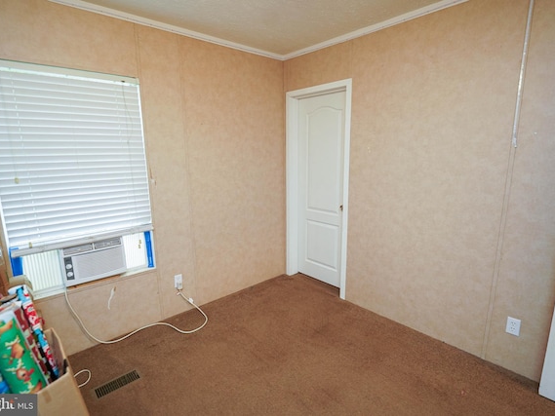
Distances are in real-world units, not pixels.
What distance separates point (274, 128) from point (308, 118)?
39cm

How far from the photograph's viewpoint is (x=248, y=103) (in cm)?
300

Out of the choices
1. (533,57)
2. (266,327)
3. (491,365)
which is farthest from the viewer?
(266,327)

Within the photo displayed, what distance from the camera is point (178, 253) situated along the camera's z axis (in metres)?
2.69

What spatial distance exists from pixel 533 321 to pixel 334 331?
1.35 metres

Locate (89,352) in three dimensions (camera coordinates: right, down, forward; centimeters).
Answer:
(-143, 110, 226)

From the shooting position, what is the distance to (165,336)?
2454mm

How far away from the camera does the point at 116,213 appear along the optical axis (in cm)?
234

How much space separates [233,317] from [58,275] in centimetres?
142

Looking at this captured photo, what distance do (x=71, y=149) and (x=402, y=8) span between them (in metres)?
2.57

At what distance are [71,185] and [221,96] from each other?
146cm

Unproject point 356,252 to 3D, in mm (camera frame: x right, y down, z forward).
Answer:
(760, 431, 2805)

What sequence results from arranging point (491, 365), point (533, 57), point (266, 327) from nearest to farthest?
1. point (533, 57)
2. point (491, 365)
3. point (266, 327)

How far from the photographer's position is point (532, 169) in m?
1.76

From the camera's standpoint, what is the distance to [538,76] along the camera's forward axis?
1.69 m

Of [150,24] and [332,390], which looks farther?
[150,24]

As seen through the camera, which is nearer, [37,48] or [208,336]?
[37,48]

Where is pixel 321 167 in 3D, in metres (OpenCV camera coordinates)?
(0.48, -0.44, 3.17)

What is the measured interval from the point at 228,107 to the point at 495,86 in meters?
2.12

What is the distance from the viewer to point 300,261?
11.9 feet

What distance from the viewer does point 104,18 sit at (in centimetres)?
210

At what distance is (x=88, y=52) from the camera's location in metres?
2.07
